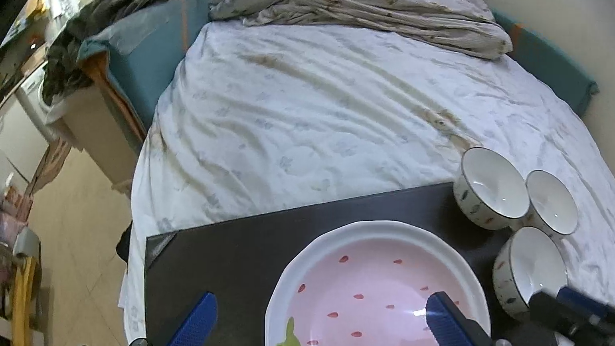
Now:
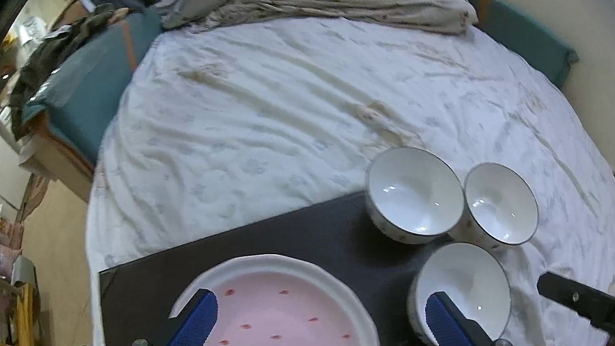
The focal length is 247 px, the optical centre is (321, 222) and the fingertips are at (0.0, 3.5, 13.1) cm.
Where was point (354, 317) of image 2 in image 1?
[465, 283]
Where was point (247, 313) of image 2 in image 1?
[360, 282]
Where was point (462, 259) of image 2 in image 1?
[530, 243]
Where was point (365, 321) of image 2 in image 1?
[476, 286]
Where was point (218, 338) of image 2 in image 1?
[327, 310]
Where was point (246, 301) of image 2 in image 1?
[359, 269]
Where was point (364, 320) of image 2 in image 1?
[475, 285]
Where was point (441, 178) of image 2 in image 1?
[507, 177]
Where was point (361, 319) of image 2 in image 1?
[472, 284]
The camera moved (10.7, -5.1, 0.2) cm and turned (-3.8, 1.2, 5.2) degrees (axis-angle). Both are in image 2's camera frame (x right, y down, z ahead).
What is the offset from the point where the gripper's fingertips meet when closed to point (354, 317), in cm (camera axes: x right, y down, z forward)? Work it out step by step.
Match in image 1: (465, 283)
Lens distortion: too large to triangulate
Estimated depth: about 20.4 cm
Right of the camera: about 3.0 cm
Down from the camera: about 8.3 cm
From the fingertips = (right, down, depth) - fingertips = (3.0, 8.3, 20.4) - (0.0, 3.5, 13.1) = (3.0, 4.8, 7.3) cm
Would the fingertips close on that exact spot? no
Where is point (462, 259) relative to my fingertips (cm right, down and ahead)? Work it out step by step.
Match in image 1: (530, 243)
Lens distortion: too large to triangulate
Estimated depth: about 22.5 cm
Right of the camera: about 14.7 cm
Down from the camera: about 3.8 cm
From the fingertips = (right, down, depth) - fingertips = (14.7, 3.8, 22.5) - (0.0, 3.5, 13.1) = (14.7, 0.3, 9.4) cm
Would the fingertips close on that exact spot? no
